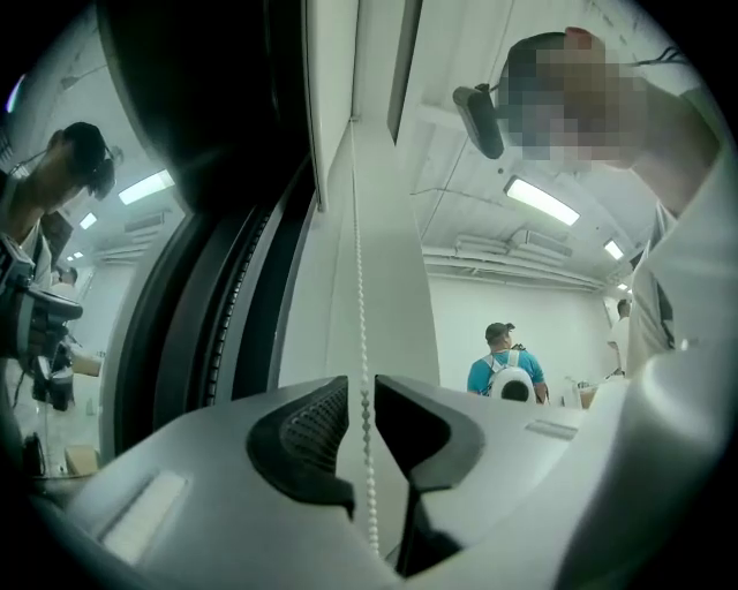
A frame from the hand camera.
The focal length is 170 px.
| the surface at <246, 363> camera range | 0.182 m |
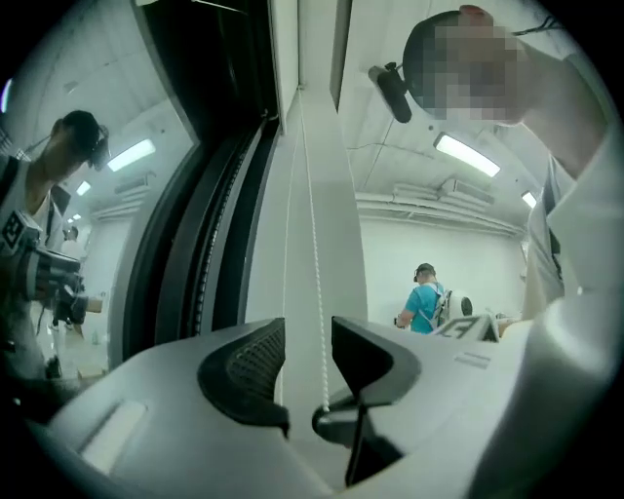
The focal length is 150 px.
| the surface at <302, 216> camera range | 0.326 m |
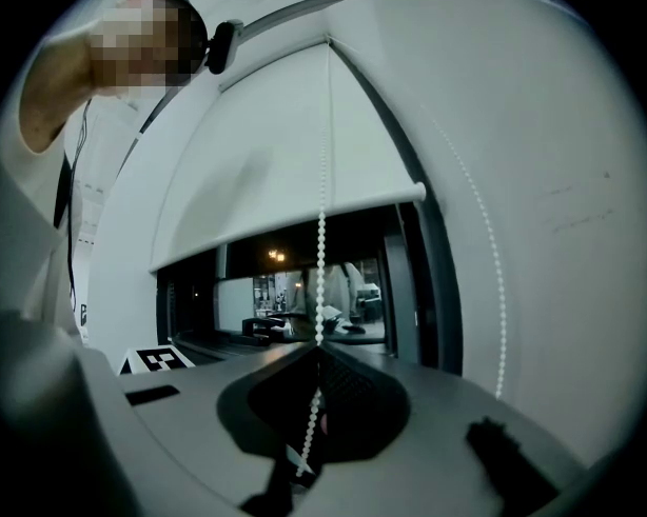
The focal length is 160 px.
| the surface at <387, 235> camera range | 0.245 m |
